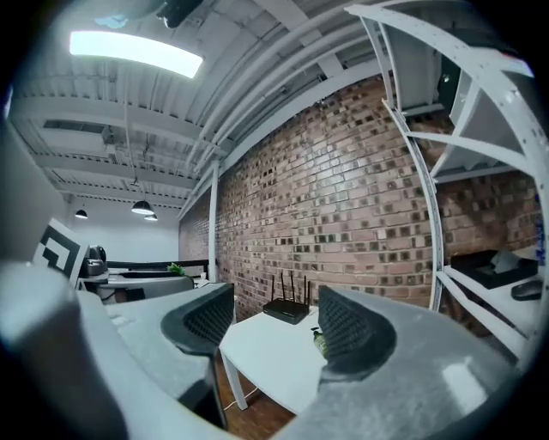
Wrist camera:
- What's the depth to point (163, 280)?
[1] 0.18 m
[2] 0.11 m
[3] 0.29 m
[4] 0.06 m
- [2] 0.11 m
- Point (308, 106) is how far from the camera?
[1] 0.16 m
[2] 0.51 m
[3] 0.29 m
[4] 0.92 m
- [4] 0.92 m
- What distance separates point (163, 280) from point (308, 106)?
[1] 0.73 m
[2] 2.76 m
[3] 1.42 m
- [3] 1.42 m
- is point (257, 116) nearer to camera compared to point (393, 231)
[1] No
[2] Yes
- [1] No
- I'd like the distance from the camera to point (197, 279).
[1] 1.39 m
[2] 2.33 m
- [1] 1.39 m
